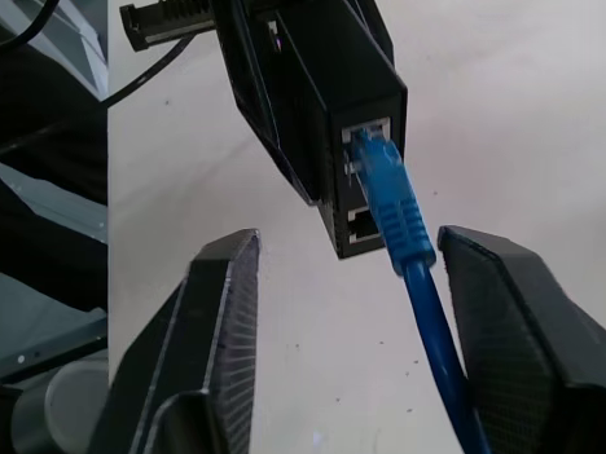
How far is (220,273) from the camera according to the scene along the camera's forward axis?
0.08 metres

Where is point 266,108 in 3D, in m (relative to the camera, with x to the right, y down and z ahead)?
(-0.009, -0.029, 0.126)

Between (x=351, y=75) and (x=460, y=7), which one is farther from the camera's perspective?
(x=460, y=7)

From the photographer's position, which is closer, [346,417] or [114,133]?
[346,417]

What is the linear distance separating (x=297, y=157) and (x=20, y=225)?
87.9cm

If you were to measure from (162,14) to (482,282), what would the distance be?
120 mm

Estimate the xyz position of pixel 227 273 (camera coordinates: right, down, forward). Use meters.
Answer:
(-0.011, 0.007, 0.077)

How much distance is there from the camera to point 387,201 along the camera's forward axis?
97 mm

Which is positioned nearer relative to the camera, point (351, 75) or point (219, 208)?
point (351, 75)

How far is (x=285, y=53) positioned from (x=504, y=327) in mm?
78

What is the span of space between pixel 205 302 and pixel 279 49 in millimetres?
82

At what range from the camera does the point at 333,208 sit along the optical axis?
0.396 ft

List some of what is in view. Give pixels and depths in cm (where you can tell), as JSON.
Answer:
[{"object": "blue Ethernet cable", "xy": [417, 285]}, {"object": "box", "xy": [339, 79], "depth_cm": 10.5}]

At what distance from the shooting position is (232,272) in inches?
3.11

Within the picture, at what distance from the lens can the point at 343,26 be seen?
0.11 m

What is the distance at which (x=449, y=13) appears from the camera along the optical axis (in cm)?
29.7

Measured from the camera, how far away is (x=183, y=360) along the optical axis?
0.207 ft

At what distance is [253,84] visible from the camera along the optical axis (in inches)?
5.21
